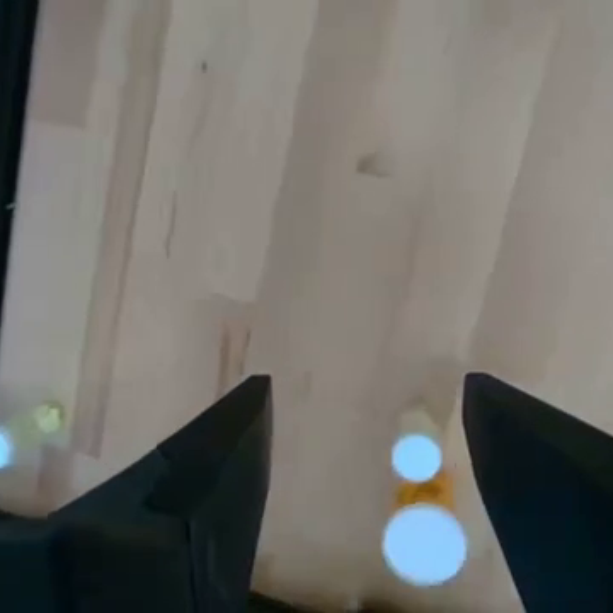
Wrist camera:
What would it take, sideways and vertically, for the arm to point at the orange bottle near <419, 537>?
4.4 centimeters to the right, 17.0 centimeters down

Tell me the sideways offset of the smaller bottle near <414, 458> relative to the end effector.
4.2 centimeters to the right

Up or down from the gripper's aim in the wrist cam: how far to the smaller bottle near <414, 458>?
13.2 centimeters down

